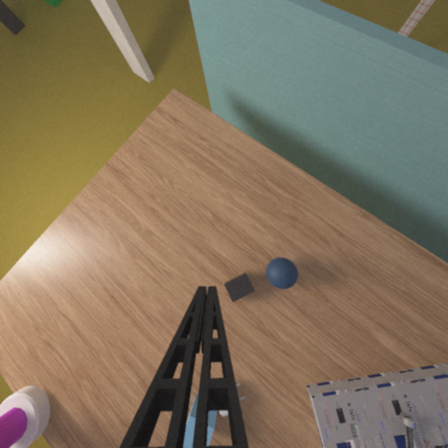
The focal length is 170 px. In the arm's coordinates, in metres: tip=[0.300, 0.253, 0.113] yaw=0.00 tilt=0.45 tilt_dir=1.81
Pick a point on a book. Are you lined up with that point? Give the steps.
Book: pixel (381, 407)
Where the gripper would land: (229, 266)
Offset right in the picture ≈ 0.223 m
Offset up in the picture ≈ -0.198 m
Picture right, in the arm's axes = (cos(yaw), sin(yaw)) = (cos(0.00), sin(0.00)) = (1.000, 0.000)
Picture up, in the arm's axes = (-sin(yaw), cos(yaw)) = (0.000, 1.000)
Move = offset right · picture right + offset up · picture up = 0.223 · (1.000, 0.000) + (-0.198) · (0.000, 1.000) = (0.223, -0.198) m
Goal = tip + move = (0.300, 0.253) + (0.223, -0.198) = (0.523, 0.055) m
Distance to move = √(0.223² + (-0.198)²) = 0.298 m
Lined up (within 0.02 m)? 0.298 ≥ 0.02, so no
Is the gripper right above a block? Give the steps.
Block: pixel (239, 287)
Where the gripper would land: (229, 266)
Offset right in the picture ≈ 0.020 m
Offset up in the picture ≈ -0.034 m
Picture right, in the arm's axes = (cos(yaw), sin(yaw)) = (cos(0.00), sin(0.00)) = (1.000, 0.000)
Picture up, in the arm's axes = (-sin(yaw), cos(yaw)) = (0.000, 1.000)
Move = offset right · picture right + offset up · picture up = 0.020 · (1.000, 0.000) + (-0.034) · (0.000, 1.000) = (0.020, -0.034) m
Goal = tip + move = (0.300, 0.253) + (0.020, -0.034) = (0.320, 0.219) m
Distance to move = √(0.020² + (-0.034)²) = 0.039 m
Lined up (within 0.02 m)? 0.039 ≥ 0.02, so no
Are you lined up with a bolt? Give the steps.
Bolt: pixel (408, 428)
Where the gripper would land: (229, 266)
Offset right in the picture ≈ 0.248 m
Offset up in the picture ≈ -0.213 m
Picture right, in the arm's axes = (cos(yaw), sin(yaw)) = (cos(0.00), sin(0.00)) = (1.000, 0.000)
Picture up, in the arm's axes = (-sin(yaw), cos(yaw)) = (0.000, 1.000)
Move = offset right · picture right + offset up · picture up = 0.248 · (1.000, 0.000) + (-0.213) · (0.000, 1.000) = (0.248, -0.213) m
Goal = tip + move = (0.300, 0.253) + (0.248, -0.213) = (0.548, 0.040) m
Distance to move = √(0.248² + (-0.213)²) = 0.327 m
Lined up (within 0.02 m)? 0.327 ≥ 0.02, so no
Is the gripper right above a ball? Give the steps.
Ball: pixel (282, 273)
Where the gripper would land: (229, 266)
Offset right in the picture ≈ 0.086 m
Offset up in the picture ≈ -0.006 m
Picture right, in the arm's axes = (cos(yaw), sin(yaw)) = (cos(0.00), sin(0.00)) = (1.000, 0.000)
Picture up, in the arm's axes = (-sin(yaw), cos(yaw)) = (0.000, 1.000)
Move = offset right · picture right + offset up · picture up = 0.086 · (1.000, 0.000) + (-0.006) · (0.000, 1.000) = (0.086, -0.006) m
Goal = tip + move = (0.300, 0.253) + (0.086, -0.006) = (0.386, 0.247) m
Distance to move = √(0.086² + (-0.006)²) = 0.086 m
Lined up (within 0.02 m)? 0.086 ≥ 0.02, so no
